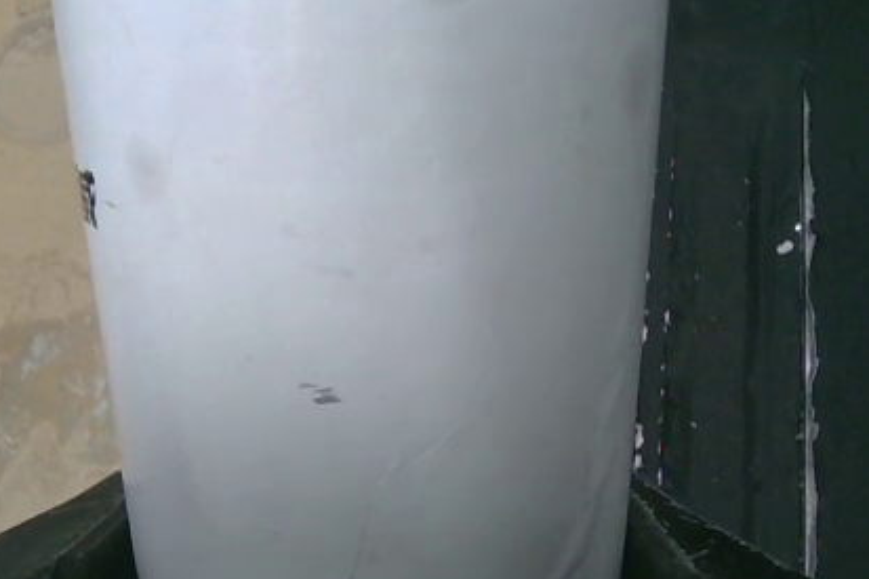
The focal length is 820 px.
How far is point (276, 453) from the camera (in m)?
0.073
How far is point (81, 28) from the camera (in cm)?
6.9
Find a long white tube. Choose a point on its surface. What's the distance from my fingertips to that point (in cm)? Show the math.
Where the fingertips would meet: at (393, 458), depth ~ 14.8 cm
Long white tube: at (362, 36), depth ~ 6.2 cm
Forward = object depth - fingertip depth = 6.2 - 14.8 = -8.6 cm
Right of the fingertips ~ 0.2 cm
Down from the fingertips ~ -4.6 cm
Straight-line distance = sqrt(forward**2 + right**2 + down**2) = sqrt((-8.6)**2 + 0.2**2 + (-4.6)**2) = 9.8 cm
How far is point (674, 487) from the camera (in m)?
0.299
